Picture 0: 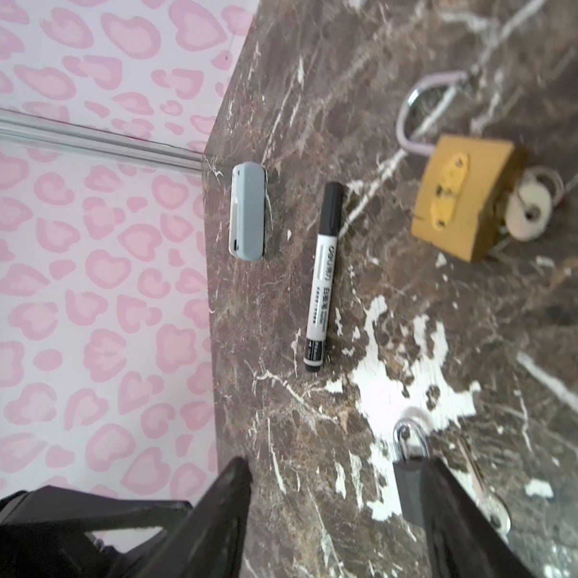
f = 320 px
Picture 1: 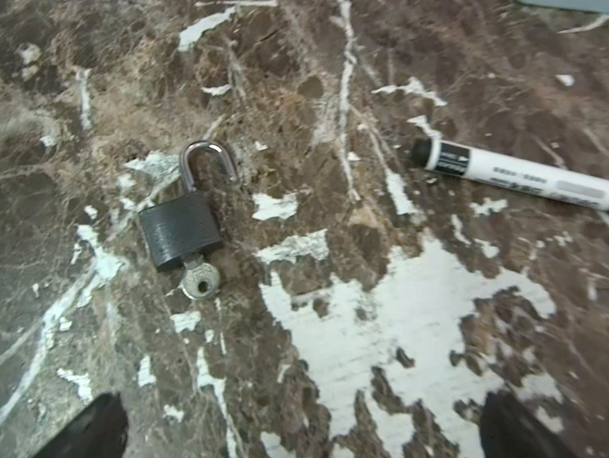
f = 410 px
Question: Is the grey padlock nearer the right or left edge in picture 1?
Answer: left

